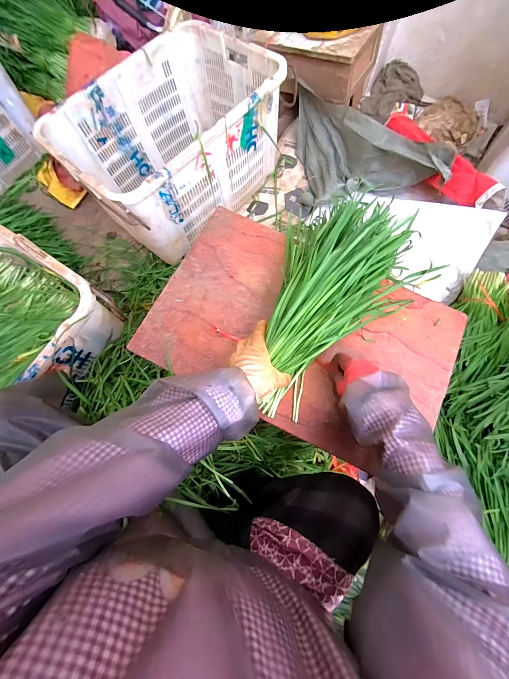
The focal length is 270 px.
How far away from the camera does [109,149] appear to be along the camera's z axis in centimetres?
98.6

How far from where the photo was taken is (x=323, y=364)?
0.530 m

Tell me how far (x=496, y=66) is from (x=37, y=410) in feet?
6.438

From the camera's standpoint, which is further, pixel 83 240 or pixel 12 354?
pixel 83 240

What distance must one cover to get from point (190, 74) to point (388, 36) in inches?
33.33

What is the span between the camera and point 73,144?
2.930 ft

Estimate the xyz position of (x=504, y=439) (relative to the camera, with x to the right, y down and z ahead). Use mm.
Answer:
(580, 231, 631)

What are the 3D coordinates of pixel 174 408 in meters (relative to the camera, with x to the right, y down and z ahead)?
(-0.105, 0.091, 0.358)

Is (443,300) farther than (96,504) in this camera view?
Yes

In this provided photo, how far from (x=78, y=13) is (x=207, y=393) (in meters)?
1.902

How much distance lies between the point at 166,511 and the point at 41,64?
5.965 ft

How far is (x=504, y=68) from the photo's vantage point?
3.660 feet

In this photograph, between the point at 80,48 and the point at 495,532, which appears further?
the point at 80,48

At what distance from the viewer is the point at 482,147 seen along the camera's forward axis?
1.210m

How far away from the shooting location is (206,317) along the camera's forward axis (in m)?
0.558

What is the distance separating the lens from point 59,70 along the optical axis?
1191 mm

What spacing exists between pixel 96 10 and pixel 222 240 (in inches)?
53.05

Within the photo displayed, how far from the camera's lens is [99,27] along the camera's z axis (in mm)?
1071

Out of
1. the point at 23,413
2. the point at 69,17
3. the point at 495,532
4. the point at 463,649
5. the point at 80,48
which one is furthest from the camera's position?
the point at 69,17

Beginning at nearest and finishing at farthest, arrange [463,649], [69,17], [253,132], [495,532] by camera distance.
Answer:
[463,649] < [495,532] < [253,132] < [69,17]

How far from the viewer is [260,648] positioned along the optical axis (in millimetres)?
204

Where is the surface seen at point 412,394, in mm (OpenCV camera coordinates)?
(309, 107, 531)

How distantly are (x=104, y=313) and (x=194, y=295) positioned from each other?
25.8cm
